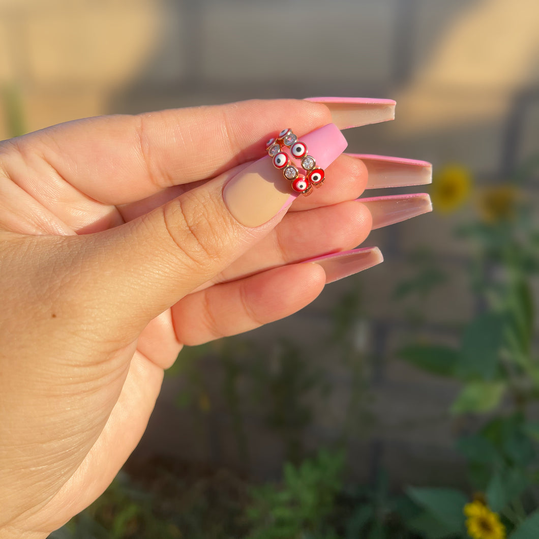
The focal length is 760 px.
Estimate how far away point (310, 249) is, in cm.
20.1
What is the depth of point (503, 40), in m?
0.252
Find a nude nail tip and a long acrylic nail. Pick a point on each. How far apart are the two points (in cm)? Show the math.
Nude nail tip: at (357, 110), depth ≈ 18.7 cm
Long acrylic nail: at (271, 181), depth ≈ 17.7 cm
Offset across the image ≈ 2.8 cm
Depth offset = 18.7 - 17.7 = 1.0 cm
Straight-line distance = sqrt(offset across the image^2 + depth offset^2) = sqrt(2.8^2 + 1.0^2) = 3.0 cm
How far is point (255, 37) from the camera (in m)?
0.269
